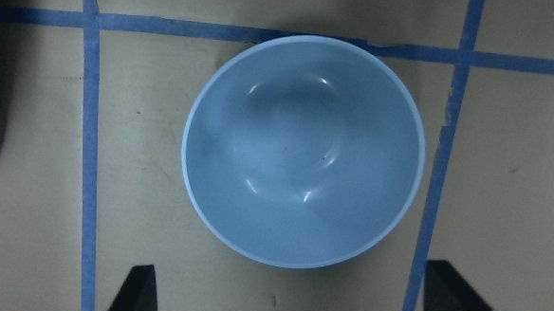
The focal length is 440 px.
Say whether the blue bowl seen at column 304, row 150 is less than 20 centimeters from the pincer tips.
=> yes
